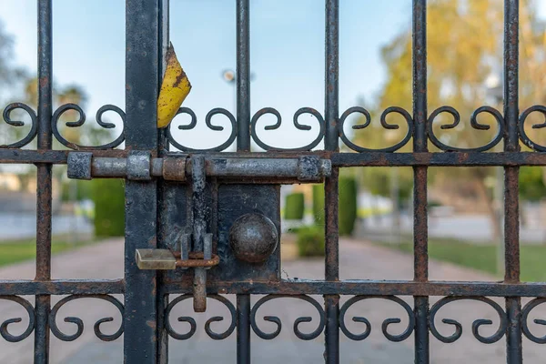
Range to the spiral scrollwork at pixel (474, 324)?
Options: 230 cm | 148 cm | 356 cm | 96 cm
96 cm
I want to know how far the vertical metal bar at pixel (198, 229) is from the spiral scrollwork at pixel (474, 324).
Options: 39 cm | 69 cm
39 cm
how long the metal latch at pixel (186, 168) is?
Options: 19 cm | 35 cm
35 cm
